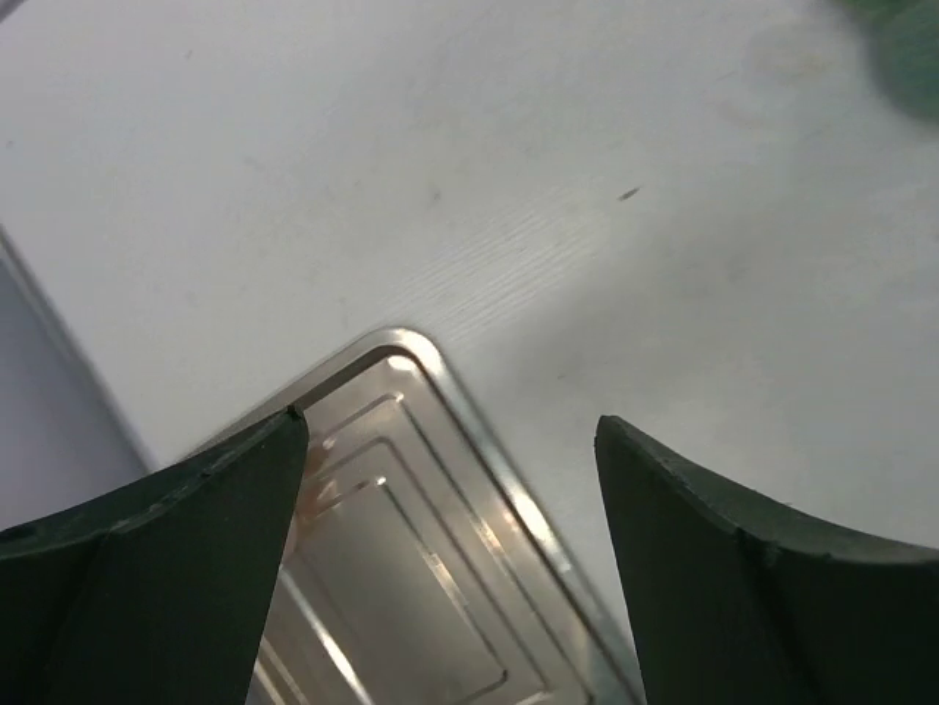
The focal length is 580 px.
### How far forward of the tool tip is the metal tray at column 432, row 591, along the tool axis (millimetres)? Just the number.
51

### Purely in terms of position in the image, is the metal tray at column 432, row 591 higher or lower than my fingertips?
lower

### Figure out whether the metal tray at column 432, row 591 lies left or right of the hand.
left

